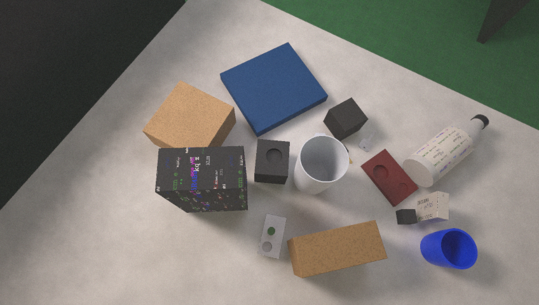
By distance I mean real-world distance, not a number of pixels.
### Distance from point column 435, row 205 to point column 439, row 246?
approximately 2.7 inches

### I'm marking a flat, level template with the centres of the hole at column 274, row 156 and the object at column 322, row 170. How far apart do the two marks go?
approximately 3.2 inches

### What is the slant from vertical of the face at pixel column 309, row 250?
approximately 90 deg

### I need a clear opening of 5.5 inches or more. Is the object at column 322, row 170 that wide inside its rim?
no

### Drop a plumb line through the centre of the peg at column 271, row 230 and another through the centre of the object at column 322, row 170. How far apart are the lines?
approximately 5.2 inches

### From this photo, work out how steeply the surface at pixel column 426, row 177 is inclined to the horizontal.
approximately 90 deg

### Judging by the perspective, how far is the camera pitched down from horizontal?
approximately 70 deg

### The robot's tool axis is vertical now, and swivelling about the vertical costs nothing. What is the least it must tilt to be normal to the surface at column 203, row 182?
approximately 0 deg

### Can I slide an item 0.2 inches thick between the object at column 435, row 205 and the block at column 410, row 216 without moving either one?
yes

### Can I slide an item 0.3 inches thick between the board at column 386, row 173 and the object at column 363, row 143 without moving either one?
yes

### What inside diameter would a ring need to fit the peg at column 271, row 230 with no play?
approximately 0.5 inches

